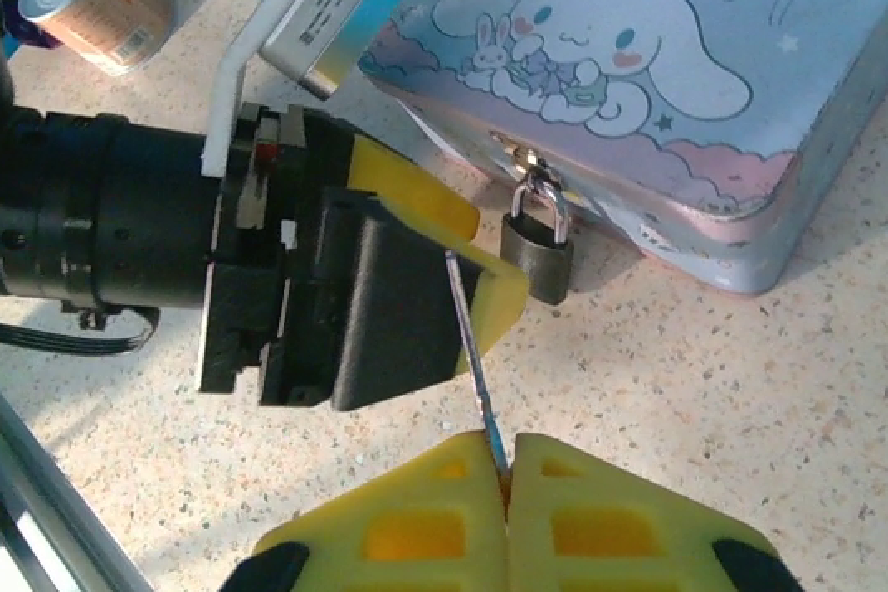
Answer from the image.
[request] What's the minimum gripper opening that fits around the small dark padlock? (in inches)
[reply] Around 1.0 inches
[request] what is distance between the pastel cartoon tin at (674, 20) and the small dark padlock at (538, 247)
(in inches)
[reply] Around 3.6 inches
